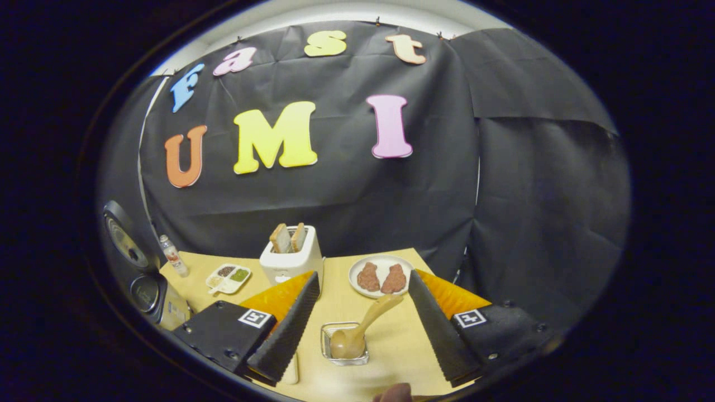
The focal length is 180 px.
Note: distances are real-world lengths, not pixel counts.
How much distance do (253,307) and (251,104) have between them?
2.745 feet

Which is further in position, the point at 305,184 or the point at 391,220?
the point at 391,220

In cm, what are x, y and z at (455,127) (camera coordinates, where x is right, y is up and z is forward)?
(44.4, 41.3, 67.2)

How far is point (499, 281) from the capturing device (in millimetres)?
576

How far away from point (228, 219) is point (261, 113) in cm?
54.0

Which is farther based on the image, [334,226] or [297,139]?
[334,226]

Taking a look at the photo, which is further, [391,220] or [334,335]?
[391,220]

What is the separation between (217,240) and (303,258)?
604mm

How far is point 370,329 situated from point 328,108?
83.6 cm

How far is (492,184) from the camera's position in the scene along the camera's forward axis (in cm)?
64.6

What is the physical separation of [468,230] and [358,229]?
0.58 meters

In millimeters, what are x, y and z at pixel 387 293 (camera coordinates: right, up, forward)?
(73, -267, 418)

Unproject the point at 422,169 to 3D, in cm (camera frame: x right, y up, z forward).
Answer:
(26.7, 17.3, 72.0)

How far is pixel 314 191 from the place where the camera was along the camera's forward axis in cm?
67.7

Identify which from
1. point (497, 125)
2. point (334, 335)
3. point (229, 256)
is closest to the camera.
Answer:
point (334, 335)

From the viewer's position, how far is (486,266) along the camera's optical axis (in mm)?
678

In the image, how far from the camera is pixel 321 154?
655mm

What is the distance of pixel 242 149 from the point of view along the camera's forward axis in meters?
0.59

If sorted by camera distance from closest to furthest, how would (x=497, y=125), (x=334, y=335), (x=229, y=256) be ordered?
(x=334, y=335)
(x=497, y=125)
(x=229, y=256)

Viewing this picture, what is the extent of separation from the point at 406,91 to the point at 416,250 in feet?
2.78

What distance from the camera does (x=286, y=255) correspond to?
0.38 meters

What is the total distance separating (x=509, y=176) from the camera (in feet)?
1.79

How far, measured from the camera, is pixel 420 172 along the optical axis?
0.72 metres
